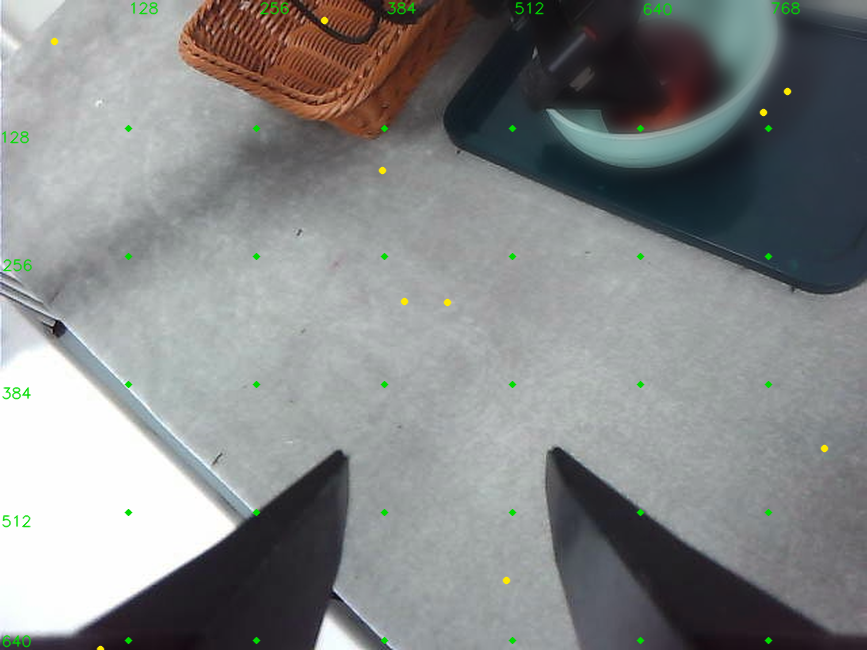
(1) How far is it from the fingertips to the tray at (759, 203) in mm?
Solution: 272 millimetres
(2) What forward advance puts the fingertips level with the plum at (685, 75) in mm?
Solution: 229 millimetres
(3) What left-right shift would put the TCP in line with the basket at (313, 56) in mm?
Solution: left 102 millimetres
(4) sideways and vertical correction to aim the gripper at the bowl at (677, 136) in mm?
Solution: right 111 millimetres; up 50 millimetres
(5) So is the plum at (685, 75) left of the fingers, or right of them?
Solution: right
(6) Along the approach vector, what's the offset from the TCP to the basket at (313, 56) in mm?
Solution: 420 millimetres
